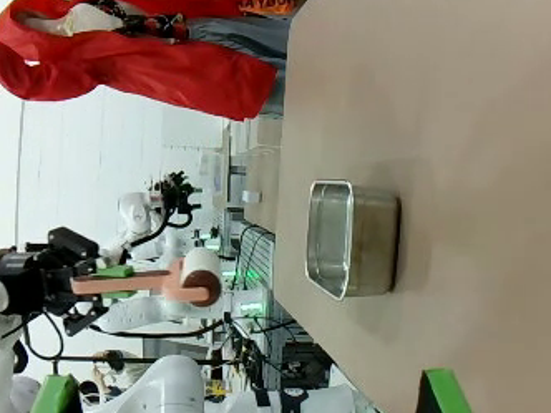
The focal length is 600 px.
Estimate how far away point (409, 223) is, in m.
0.60
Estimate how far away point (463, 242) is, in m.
0.48
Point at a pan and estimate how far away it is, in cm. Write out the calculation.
Position in the image: (354, 239)
Endpoints: (348, 298), (356, 184)
Span in pixels = sqrt((356 - 348)^2 + (298 - 184)^2) = 114 px
Physical span: about 11.8 cm
Distance = focal length * physical span / span in pixels = 600 * 11.8 / 114 = 62.1 cm
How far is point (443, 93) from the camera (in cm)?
52.7
